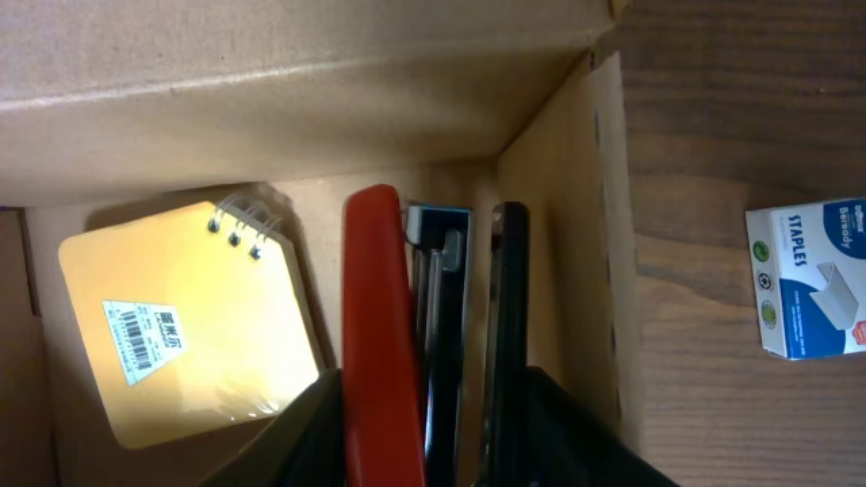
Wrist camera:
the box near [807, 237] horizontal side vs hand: Right
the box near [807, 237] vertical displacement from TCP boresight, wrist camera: Up by 12 mm
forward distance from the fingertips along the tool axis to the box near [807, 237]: 62 mm
